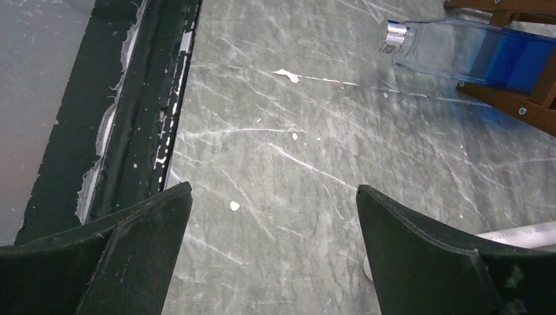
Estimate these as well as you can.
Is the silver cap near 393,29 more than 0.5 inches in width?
yes
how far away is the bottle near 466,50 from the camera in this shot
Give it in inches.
Depth: 12.4 inches.
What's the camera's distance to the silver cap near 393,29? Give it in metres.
0.305 metres, roughly.
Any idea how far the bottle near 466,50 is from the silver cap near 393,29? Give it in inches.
3.5 inches
